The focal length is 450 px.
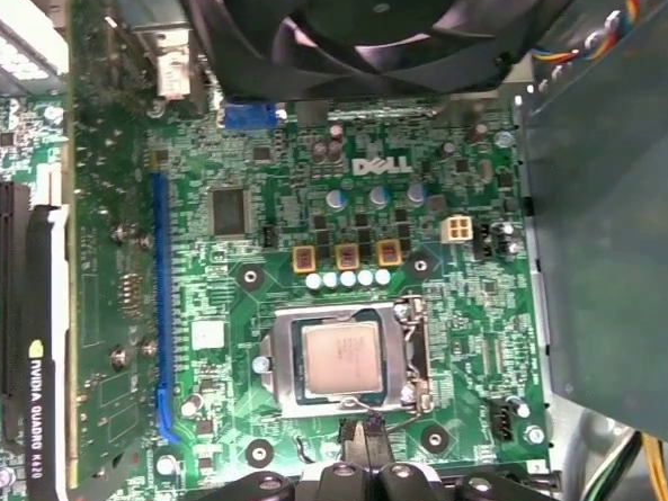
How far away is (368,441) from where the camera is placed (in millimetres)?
132

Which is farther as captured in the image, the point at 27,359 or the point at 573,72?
the point at 573,72

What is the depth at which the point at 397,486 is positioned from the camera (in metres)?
0.098

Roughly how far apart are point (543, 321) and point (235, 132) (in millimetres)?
165

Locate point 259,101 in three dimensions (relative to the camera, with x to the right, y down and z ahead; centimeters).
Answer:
(-2.5, -4.9, 14.8)

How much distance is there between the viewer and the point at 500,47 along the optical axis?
13.3 cm

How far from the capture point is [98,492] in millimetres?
135

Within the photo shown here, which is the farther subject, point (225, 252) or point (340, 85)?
point (225, 252)

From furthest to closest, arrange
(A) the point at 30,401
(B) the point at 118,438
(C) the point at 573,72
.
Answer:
(C) the point at 573,72, (B) the point at 118,438, (A) the point at 30,401

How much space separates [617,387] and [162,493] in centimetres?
18.3

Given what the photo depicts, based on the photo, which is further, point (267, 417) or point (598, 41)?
point (267, 417)

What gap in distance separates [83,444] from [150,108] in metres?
0.137

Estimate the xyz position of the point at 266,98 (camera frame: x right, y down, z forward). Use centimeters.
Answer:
(-2.2, -5.0, 14.6)

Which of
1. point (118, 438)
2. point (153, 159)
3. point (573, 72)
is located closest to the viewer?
point (118, 438)

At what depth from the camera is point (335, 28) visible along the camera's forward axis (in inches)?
4.44

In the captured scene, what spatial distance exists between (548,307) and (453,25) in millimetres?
134

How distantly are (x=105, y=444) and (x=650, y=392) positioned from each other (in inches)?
6.77

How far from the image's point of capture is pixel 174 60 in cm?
17.8

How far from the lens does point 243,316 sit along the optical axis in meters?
0.194

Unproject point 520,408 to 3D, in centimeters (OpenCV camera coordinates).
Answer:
(7.7, 6.5, 18.2)

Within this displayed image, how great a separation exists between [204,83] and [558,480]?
226 mm

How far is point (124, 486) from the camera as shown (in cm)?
18.4

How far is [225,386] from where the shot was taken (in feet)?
0.625
